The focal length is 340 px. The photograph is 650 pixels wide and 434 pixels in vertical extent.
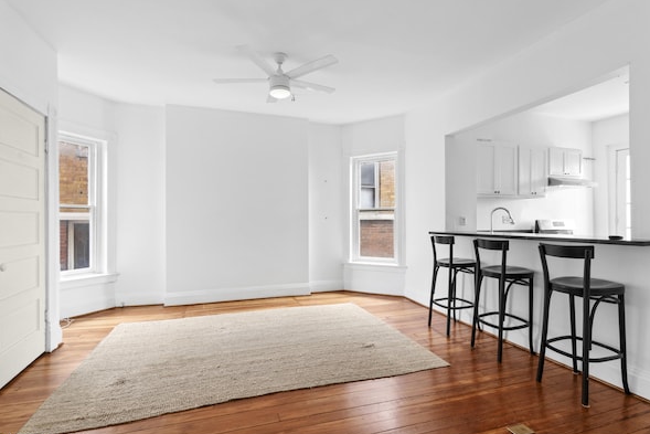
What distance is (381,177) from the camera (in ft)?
19.0

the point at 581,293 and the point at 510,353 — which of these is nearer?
the point at 581,293

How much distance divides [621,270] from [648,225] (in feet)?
1.15

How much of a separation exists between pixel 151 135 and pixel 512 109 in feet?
15.1

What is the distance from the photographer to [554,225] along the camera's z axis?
18.1ft

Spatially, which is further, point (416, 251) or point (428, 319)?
point (416, 251)

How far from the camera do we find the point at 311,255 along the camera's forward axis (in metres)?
5.76

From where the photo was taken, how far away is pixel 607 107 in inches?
199

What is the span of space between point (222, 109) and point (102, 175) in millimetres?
1891

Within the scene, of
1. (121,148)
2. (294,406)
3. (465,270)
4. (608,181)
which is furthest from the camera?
(608,181)

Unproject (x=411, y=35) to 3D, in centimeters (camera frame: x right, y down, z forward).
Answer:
(75, -158, 307)

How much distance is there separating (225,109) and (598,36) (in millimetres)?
4284

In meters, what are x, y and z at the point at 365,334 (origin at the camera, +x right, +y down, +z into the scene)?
(0.43, 1.24, 3.62)

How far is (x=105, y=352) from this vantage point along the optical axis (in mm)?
3082

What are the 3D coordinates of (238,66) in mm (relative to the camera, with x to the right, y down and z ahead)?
(-904, -1569, 3622)

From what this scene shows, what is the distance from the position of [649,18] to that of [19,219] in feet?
15.7

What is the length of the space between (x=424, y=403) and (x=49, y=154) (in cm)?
379

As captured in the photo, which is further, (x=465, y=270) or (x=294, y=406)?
(x=465, y=270)

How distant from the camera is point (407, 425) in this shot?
6.70 feet

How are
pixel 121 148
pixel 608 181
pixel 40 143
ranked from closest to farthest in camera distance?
pixel 40 143 → pixel 121 148 → pixel 608 181

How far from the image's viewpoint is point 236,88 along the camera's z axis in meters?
4.29

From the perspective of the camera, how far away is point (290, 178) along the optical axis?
5466mm

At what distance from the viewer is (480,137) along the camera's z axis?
5.05 metres
